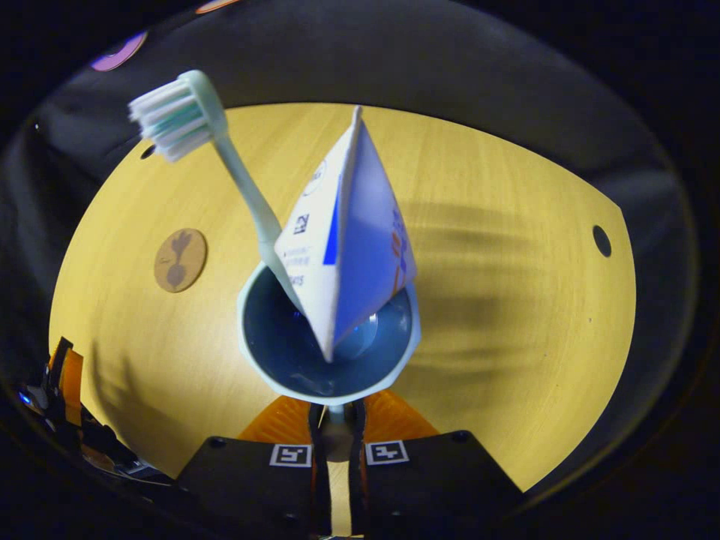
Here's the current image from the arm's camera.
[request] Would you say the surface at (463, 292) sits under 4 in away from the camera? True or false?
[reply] false
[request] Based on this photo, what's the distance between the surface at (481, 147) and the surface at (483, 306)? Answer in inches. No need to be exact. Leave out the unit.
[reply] 10
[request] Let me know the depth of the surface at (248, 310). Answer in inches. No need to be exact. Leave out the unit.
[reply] 4
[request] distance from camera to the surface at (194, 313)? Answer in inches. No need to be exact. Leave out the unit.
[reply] 8
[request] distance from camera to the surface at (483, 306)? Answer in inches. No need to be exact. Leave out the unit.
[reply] 8
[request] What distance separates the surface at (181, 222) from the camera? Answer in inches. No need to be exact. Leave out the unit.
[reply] 9
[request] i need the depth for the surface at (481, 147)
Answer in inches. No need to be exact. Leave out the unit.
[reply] 10
